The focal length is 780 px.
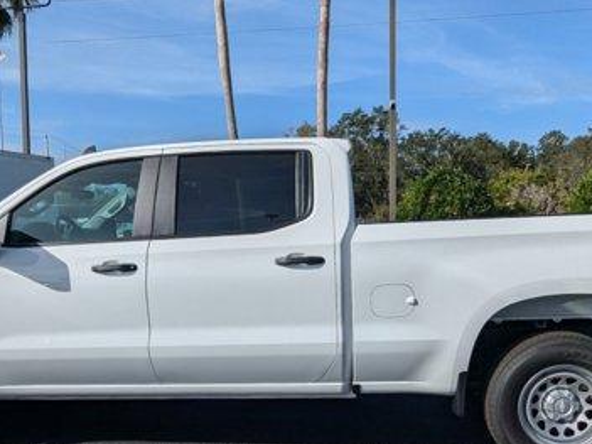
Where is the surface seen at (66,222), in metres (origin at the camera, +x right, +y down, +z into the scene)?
(-1.45, 0.00, 4.87)

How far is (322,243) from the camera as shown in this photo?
4.57 metres

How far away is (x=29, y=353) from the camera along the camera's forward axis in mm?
4709

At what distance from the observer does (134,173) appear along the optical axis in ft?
16.1

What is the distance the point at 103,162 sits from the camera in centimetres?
492

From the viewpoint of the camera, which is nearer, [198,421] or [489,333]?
[489,333]

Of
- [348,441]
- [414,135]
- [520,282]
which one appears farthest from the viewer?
[414,135]

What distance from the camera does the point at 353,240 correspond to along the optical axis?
4.58 meters

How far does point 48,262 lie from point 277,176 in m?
1.51

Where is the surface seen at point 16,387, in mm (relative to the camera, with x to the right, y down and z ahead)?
(-1778, 1047, 4796)

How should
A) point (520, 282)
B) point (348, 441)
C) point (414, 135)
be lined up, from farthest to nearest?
point (414, 135), point (348, 441), point (520, 282)

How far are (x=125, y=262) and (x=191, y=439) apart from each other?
4.65 feet

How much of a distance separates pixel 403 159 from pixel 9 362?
153 ft

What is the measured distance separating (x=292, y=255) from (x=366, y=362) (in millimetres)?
770

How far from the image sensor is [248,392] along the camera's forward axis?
469 cm

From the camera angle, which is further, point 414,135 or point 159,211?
point 414,135

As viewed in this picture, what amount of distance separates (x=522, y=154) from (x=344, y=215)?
2283 inches

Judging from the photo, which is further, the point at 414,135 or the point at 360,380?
the point at 414,135

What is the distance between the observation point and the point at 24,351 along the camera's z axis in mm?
4716

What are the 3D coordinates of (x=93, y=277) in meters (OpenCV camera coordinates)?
(-1.23, 0.34, 4.66)

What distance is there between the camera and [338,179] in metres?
4.78

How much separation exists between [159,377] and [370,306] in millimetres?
1360

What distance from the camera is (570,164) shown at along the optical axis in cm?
5689
